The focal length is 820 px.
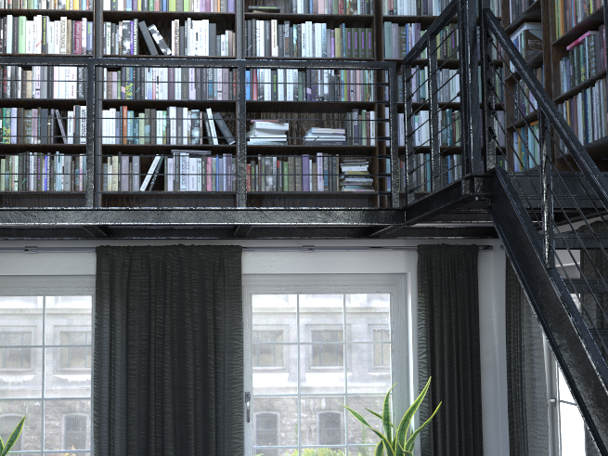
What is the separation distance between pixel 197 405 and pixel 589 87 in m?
2.96

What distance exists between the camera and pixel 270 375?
18.0ft

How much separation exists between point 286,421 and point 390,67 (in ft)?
7.91

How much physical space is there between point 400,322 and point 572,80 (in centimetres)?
215

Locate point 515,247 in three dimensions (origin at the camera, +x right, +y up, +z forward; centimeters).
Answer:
(82, -8, 325)

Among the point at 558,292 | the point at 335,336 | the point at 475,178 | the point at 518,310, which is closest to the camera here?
the point at 558,292

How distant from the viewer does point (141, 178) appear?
17.6 ft

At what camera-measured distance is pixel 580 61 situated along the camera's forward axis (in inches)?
158

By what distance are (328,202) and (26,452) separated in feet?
8.41

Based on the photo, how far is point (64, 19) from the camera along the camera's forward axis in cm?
514

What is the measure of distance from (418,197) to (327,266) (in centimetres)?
76

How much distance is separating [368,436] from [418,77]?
7.85ft

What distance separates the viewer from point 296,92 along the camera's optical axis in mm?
5288

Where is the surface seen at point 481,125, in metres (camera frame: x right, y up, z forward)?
(1.15, 0.66, 5.44)

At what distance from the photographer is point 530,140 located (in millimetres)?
4624

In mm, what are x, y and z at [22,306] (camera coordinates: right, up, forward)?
(-1859, -522, 5329)

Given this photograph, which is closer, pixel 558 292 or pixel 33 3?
pixel 558 292

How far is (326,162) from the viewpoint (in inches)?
208

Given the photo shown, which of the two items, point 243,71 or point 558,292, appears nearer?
point 558,292

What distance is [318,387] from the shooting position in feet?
18.2

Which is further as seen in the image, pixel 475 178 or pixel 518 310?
pixel 518 310

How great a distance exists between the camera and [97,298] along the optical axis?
204 inches

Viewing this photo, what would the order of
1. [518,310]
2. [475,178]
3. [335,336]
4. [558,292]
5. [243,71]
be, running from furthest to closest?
[335,336] > [518,310] > [243,71] > [475,178] > [558,292]
